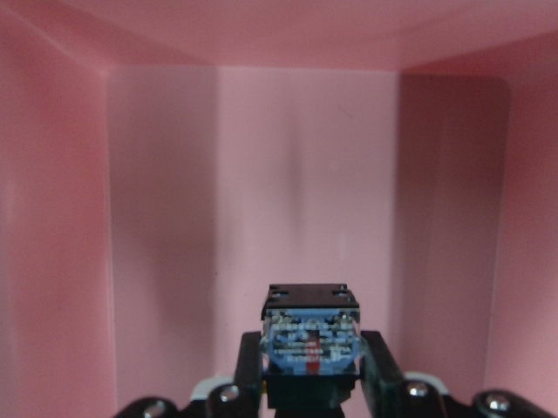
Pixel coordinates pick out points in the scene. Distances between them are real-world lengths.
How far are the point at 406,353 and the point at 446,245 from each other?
6.7 cm

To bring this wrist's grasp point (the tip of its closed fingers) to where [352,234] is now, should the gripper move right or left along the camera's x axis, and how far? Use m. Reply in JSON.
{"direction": "right", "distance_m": 0.028}

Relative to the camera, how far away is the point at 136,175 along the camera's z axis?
219 mm

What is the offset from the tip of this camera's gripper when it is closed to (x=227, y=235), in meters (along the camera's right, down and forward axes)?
(-0.041, -0.044, 0.064)

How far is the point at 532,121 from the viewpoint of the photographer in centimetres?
20.7

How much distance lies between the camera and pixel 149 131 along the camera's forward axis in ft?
0.71

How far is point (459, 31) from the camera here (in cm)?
16.4

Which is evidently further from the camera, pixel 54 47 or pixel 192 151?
pixel 192 151

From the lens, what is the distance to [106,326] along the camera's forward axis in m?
0.23

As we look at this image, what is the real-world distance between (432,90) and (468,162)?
0.04 m

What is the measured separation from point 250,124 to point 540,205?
0.505 ft

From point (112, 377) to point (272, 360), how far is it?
5.72 inches

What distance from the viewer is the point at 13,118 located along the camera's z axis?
0.492 ft

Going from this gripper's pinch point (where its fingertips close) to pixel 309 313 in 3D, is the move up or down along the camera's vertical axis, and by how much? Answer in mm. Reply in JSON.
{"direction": "up", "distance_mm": 24}

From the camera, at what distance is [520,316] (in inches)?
8.47

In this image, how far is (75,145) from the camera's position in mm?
193

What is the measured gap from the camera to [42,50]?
16.4 cm

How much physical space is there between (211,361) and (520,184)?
196 mm

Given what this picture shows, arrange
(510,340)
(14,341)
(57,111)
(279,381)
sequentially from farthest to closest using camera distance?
(510,340) → (57,111) → (14,341) → (279,381)

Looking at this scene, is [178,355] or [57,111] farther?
[178,355]

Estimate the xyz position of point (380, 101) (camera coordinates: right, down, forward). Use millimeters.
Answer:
(54, -59, 218)

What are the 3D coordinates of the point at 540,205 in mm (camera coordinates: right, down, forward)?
(131, -2, 203)

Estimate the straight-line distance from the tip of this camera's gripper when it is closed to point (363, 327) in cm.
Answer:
7.9

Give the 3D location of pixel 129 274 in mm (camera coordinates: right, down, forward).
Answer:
(-84, 36, 225)

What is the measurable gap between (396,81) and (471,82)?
0.133 feet

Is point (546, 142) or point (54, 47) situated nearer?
point (54, 47)

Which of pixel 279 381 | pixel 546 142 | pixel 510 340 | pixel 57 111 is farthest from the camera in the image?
pixel 510 340
